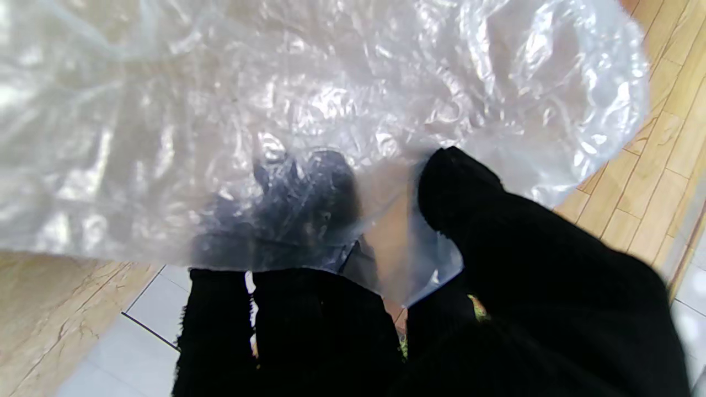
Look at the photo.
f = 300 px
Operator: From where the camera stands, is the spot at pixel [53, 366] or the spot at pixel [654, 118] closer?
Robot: spot at pixel [53, 366]
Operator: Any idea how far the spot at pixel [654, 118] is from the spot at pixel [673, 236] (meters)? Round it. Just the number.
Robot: 0.15
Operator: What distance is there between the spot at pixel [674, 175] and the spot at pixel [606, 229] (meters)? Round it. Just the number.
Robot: 0.11
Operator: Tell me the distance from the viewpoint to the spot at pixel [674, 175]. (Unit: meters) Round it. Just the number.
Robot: 0.35
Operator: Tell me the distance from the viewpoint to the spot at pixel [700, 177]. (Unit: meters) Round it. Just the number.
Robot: 0.34
